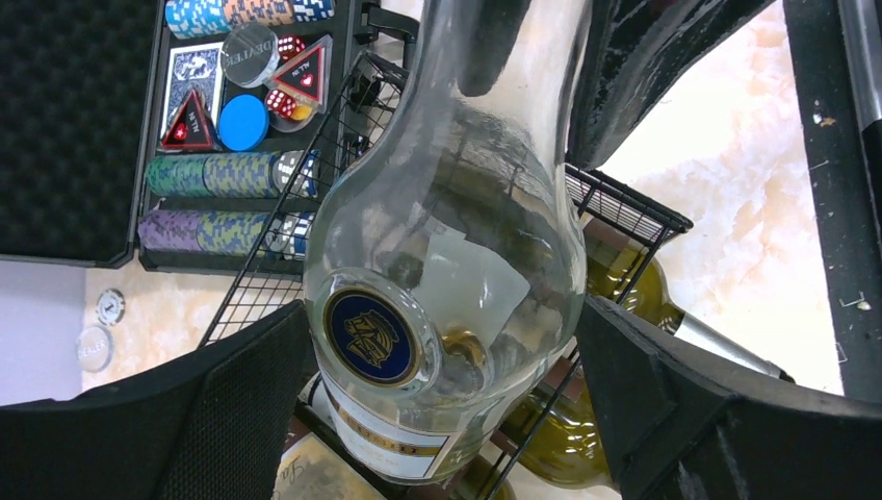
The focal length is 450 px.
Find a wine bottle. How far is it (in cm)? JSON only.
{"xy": [445, 260], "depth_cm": 10.7}
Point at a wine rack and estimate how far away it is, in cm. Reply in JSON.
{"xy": [332, 153], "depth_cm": 36.7}
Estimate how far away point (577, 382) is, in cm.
27.9
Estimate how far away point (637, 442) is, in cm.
10.2
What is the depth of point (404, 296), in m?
0.108
